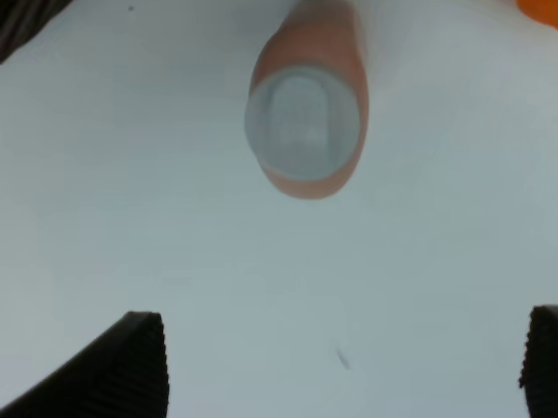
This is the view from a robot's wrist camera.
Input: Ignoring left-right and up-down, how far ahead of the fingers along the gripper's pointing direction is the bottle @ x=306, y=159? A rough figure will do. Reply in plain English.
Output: For the fingertips to be even with the bottle @ x=306, y=159, the arm must advance 7 cm.
